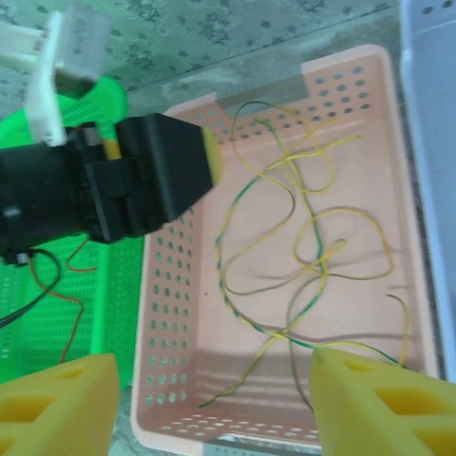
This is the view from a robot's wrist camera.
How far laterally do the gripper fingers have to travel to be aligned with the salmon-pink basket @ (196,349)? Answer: 1.3 cm left
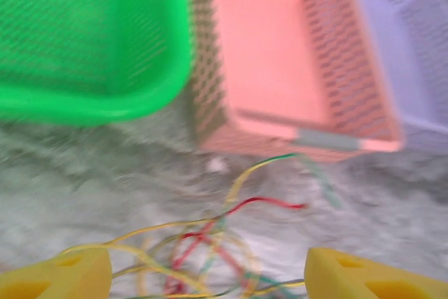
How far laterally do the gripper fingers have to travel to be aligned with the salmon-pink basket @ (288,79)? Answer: 10.5 cm right
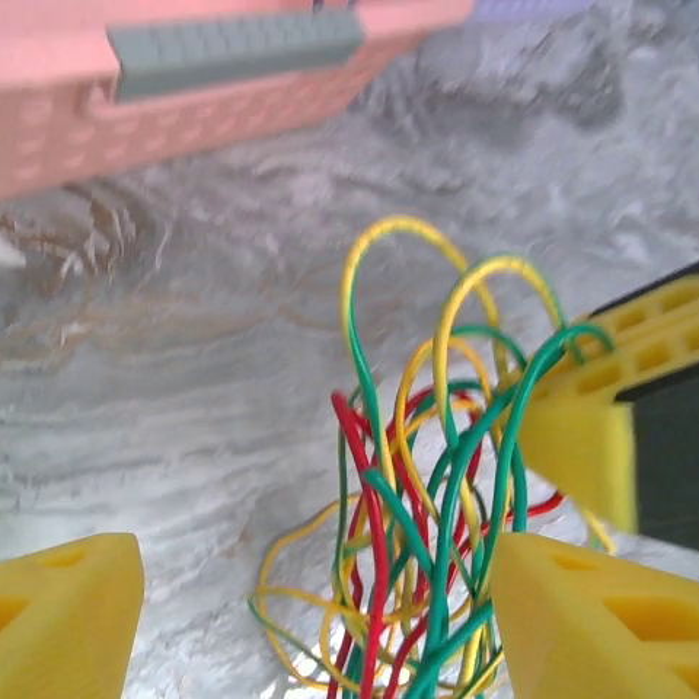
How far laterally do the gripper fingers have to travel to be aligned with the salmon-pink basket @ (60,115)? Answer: 6.8 cm left
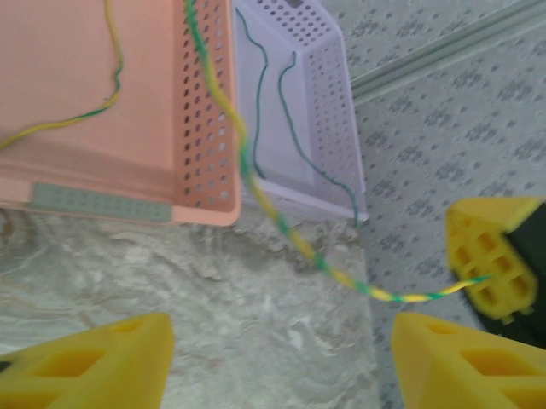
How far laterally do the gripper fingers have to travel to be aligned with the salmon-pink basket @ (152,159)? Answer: 12.0 cm left
